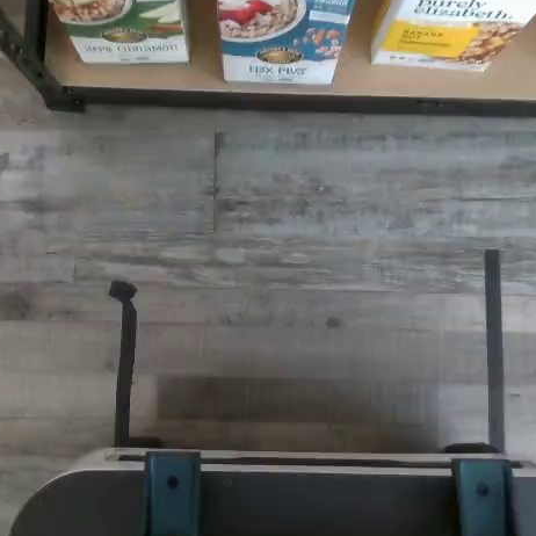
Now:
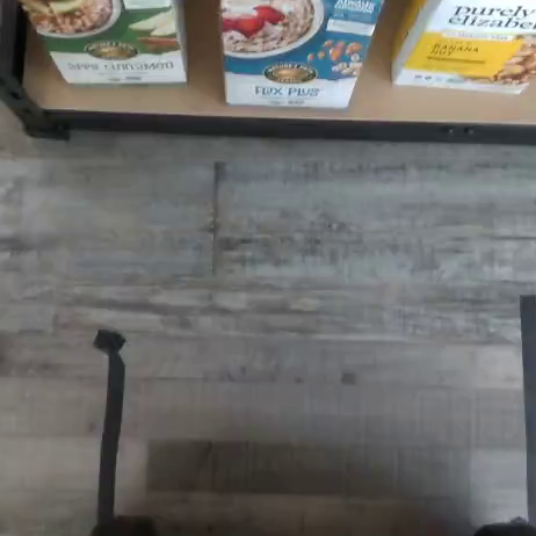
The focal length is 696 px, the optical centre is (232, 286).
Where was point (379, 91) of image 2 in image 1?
[359, 69]
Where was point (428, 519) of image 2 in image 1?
[400, 443]
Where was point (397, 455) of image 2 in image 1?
[374, 389]
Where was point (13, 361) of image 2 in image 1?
[39, 308]
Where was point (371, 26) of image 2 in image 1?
[347, 16]
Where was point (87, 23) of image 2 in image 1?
[103, 13]
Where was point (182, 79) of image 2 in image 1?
[185, 59]
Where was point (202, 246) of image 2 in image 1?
[204, 207]
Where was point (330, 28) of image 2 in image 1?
[311, 18]
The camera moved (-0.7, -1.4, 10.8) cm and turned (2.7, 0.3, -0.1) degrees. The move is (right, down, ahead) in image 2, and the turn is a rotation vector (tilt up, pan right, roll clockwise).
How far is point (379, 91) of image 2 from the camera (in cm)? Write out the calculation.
Same point in image 1: (359, 69)
Lens distortion: small
Corrected for the turn = (359, 69) rotated by (-2.7, -0.3, 0.1) degrees = (354, 105)
Disparity in x = 354 - 379 = -25 px
Pixels from centre = 354 - 232 = 122 px
Depth = (focal length × move right - pixels from centre × move ahead) / disparity = (696 × (-0.7) - 122 × 10.8) / (-25) = (-487.2 - 1317.6) / (-25) = -1804.8 / (-25) = 72.2 cm
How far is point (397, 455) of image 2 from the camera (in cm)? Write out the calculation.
Same point in image 1: (374, 389)
Lens distortion: small
Corrected for the turn = (374, 389) rotated by (-2.7, -0.3, 0.1) degrees = (371, 423)
Disparity in y = 423 - 455 = -32 px
Pixels from centre = 423 - 286 = 137 px
Depth = (focal length × move down - pixels from centre × move ahead) / disparity = (696 × (-1.4) - 137 × 10.8) / (-32) = (-974.4 - 1479.6) / (-32) = -2454 / (-32) = 76.7 cm
